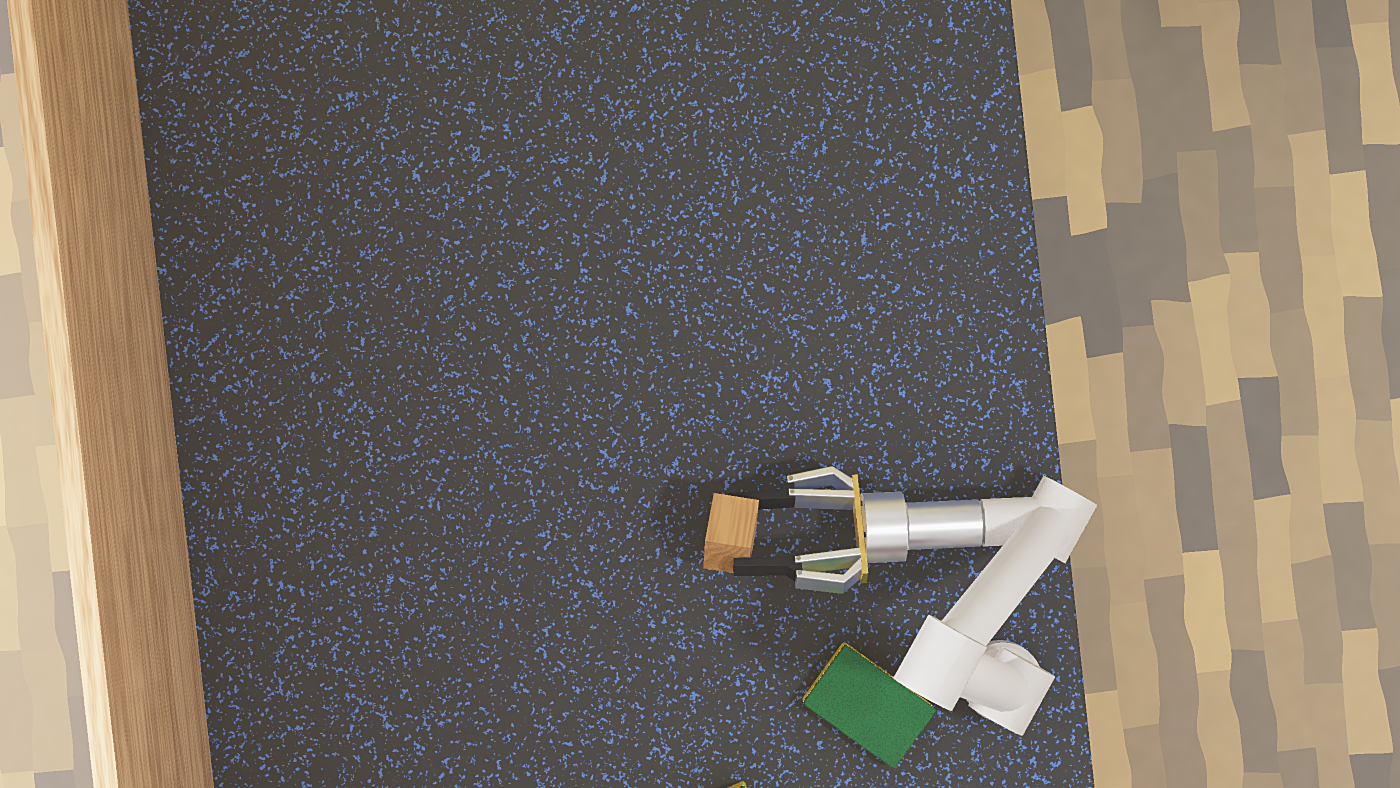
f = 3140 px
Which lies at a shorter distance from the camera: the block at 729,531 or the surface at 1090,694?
the block at 729,531
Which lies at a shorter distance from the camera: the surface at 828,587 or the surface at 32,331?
the surface at 828,587
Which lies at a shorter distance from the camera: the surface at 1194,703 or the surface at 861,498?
the surface at 861,498
